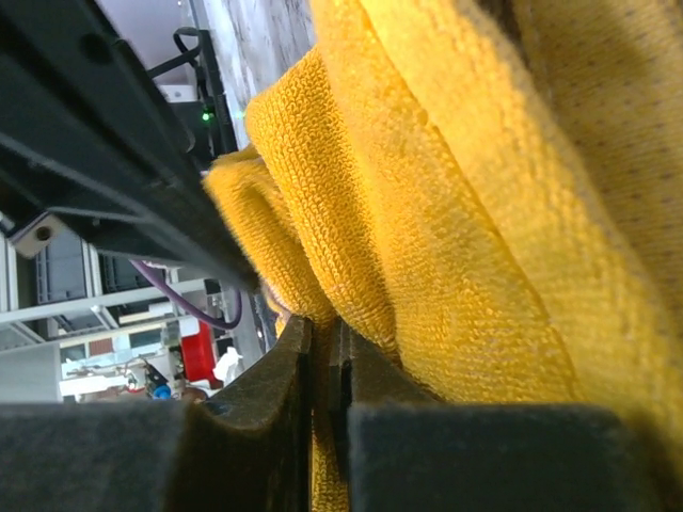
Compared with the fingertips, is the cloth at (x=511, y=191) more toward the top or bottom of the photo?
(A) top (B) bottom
A
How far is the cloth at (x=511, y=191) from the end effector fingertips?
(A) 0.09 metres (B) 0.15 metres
A
